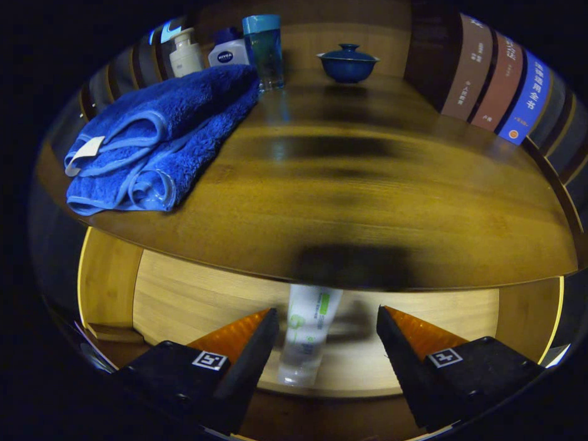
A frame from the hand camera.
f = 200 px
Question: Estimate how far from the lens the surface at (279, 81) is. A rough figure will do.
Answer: ~19cm.

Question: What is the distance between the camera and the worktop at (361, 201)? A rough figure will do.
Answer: ~10cm.

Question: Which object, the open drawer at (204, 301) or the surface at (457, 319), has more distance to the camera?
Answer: The open drawer at (204, 301).

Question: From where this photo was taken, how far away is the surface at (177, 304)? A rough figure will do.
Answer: ~20cm.

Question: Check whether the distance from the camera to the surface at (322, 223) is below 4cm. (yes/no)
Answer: No.

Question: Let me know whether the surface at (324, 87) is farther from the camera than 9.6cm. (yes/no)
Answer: Yes.

